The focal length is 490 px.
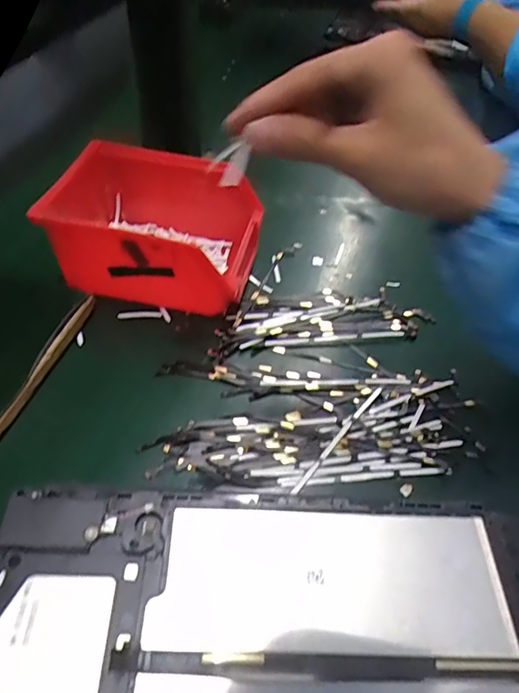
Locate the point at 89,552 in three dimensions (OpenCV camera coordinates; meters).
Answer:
(-0.065, 0.079, 0.189)

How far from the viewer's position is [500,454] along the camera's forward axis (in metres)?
0.307

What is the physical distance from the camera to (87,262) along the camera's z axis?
351mm

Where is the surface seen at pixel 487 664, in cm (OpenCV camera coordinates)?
(8.0, 11.1, 17.3)

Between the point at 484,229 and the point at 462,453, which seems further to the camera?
the point at 462,453

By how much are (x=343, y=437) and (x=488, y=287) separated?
4.80 inches

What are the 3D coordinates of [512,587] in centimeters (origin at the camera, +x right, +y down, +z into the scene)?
(9.9, 9.4, 19.2)

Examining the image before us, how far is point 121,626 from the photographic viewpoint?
174mm

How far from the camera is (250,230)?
1.279 feet

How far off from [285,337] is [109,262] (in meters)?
0.136

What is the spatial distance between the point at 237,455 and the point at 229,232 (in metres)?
0.200

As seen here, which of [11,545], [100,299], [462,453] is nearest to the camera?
[11,545]

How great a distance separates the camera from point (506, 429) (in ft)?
1.048

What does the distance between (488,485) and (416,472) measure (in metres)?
0.042

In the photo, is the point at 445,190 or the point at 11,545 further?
the point at 445,190

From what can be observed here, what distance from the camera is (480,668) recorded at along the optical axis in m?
0.172

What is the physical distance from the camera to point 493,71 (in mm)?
634

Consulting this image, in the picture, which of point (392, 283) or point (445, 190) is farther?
point (392, 283)

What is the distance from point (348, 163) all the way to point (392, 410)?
0.161 m

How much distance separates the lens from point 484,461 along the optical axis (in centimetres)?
30.3

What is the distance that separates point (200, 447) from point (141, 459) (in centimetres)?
3.5

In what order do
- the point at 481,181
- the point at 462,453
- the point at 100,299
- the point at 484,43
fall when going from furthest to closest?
the point at 484,43 → the point at 100,299 → the point at 462,453 → the point at 481,181

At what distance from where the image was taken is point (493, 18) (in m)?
0.618
